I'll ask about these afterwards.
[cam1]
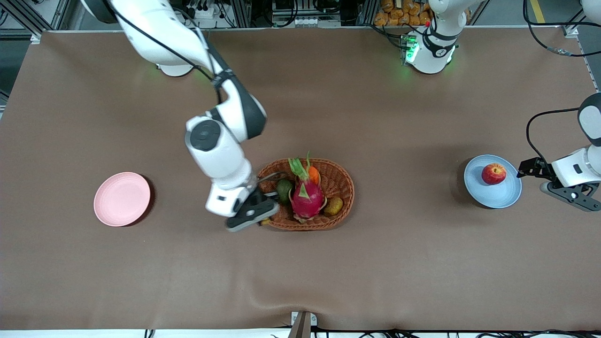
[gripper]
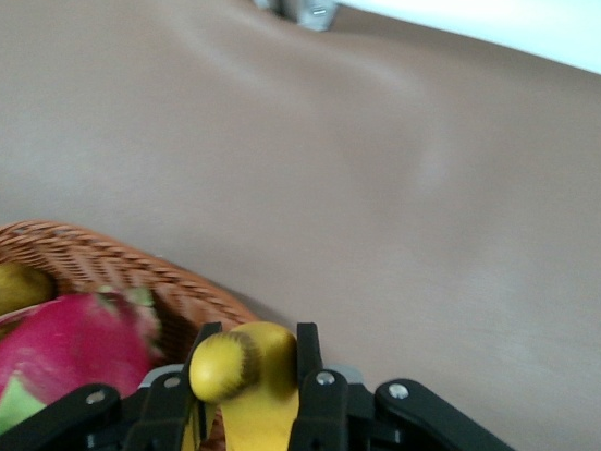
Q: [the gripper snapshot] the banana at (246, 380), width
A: 2.1 cm
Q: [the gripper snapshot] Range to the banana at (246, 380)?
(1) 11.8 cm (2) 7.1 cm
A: 1
